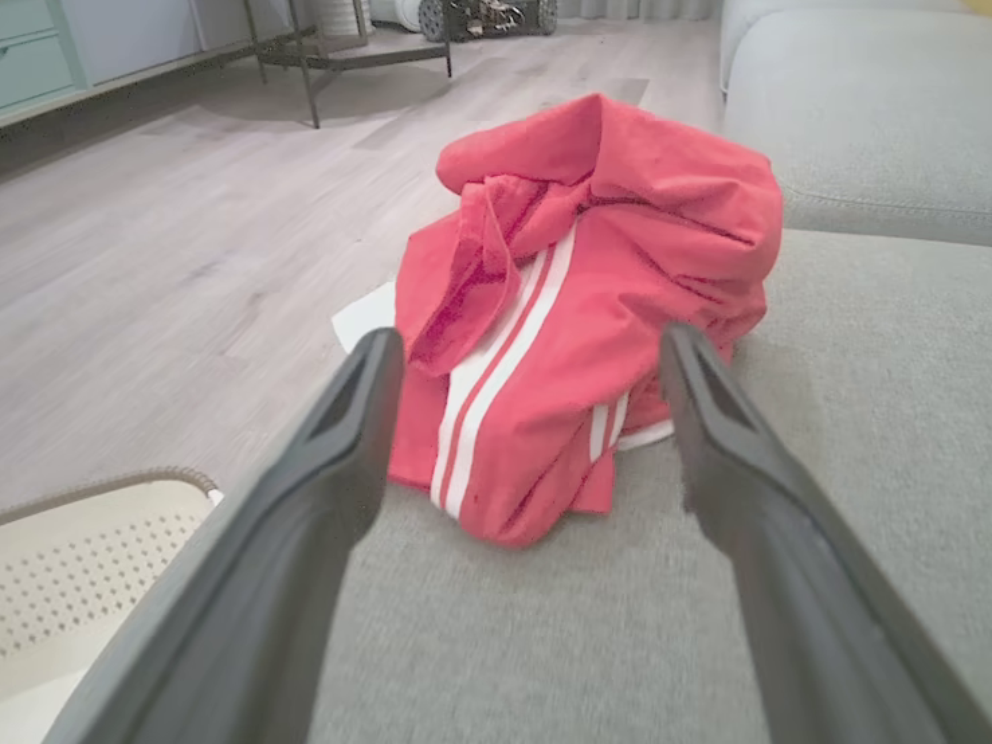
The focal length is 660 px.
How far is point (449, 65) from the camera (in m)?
2.455
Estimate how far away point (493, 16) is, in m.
3.097
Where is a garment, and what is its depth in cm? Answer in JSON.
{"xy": [607, 238], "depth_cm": 29.0}
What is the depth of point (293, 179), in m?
1.602
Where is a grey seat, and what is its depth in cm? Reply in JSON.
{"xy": [940, 130], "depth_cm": 66.9}
